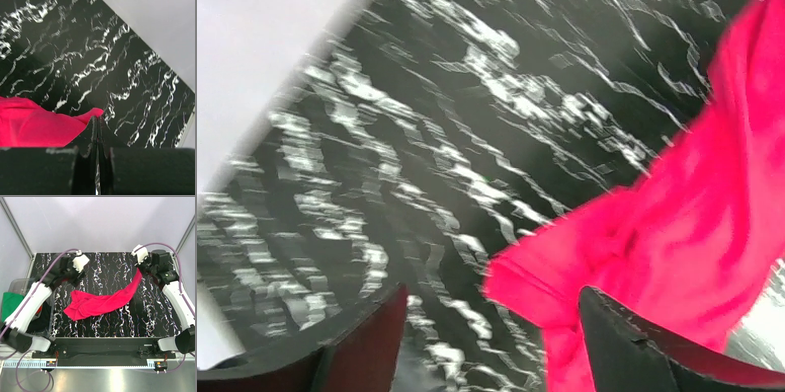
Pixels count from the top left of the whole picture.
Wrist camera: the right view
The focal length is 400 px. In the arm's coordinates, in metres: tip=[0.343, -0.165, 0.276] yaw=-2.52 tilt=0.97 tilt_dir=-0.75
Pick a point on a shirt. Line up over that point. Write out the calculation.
Shirt: at (688, 220)
Going straight down, the gripper lands at: (567, 283)
Offset right in the image ~ 0.107 m
Offset up in the image ~ 0.057 m
Image right, in the arm's axes = (cos(yaw), sin(yaw)) = (cos(-2.52), sin(-2.52)) = (-0.813, -0.582)
Image up, in the arm's axes = (-sin(yaw), cos(yaw)) = (0.582, -0.813)
Move = offset right * image right + offset up * image up = 0.107 * (-0.813, -0.582) + 0.057 * (0.582, -0.813) = (-0.054, -0.109) m
New position = tip + move = (0.343, -0.165) + (-0.054, -0.109) = (0.289, -0.274) m
Distance to move = sqrt((-0.054)**2 + (-0.109)**2) = 0.122 m
Lined up to begin with (within 0.02 m)? 0.122 >= 0.02, so no
